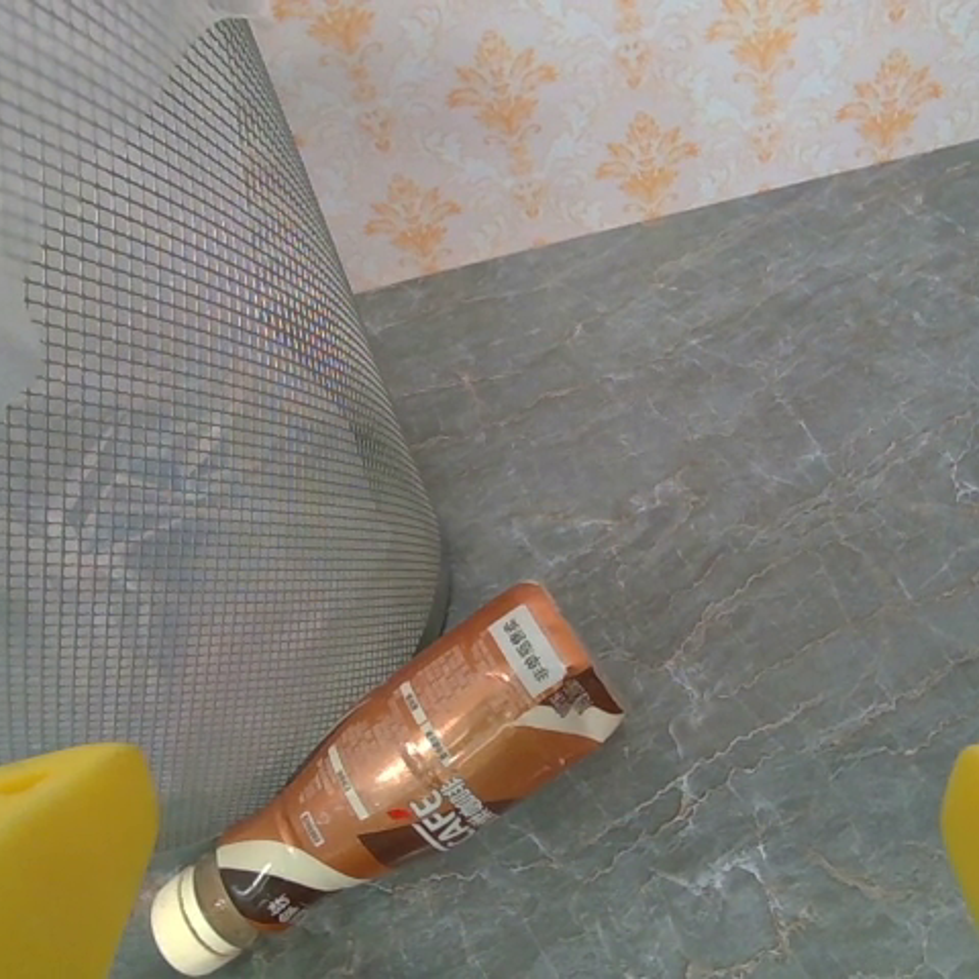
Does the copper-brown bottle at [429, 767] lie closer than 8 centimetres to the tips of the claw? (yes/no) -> No
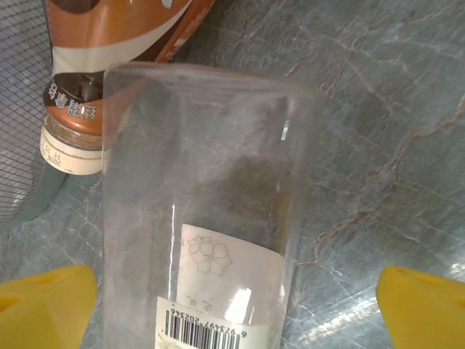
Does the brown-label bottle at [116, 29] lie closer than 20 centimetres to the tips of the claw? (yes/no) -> Yes
